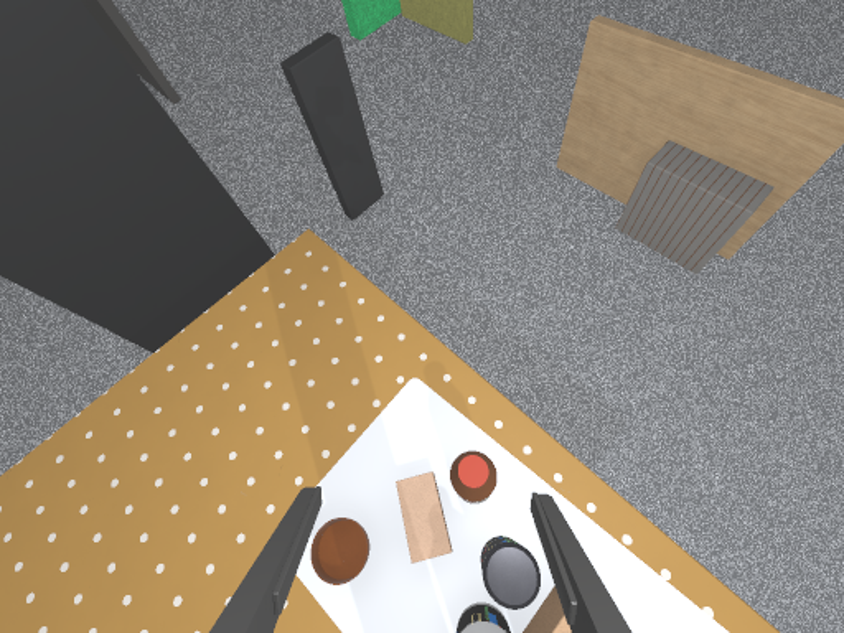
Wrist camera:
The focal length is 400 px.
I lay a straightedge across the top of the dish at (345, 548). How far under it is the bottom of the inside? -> About 2.0 centimeters
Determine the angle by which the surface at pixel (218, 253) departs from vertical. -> About 0°
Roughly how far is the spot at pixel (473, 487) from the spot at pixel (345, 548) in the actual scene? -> About 23.0 centimeters
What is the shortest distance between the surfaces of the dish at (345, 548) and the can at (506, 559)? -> About 13.6 centimeters
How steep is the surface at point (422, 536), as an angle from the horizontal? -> About 0°
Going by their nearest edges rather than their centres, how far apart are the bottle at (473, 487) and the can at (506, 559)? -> About 4.1 centimeters
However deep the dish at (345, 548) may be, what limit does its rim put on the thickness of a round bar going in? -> About 6.9 centimeters
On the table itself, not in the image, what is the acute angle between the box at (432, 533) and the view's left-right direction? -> About 76°
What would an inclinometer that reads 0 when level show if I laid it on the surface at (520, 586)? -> About 0°
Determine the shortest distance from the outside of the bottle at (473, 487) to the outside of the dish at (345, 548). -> About 12.3 centimeters
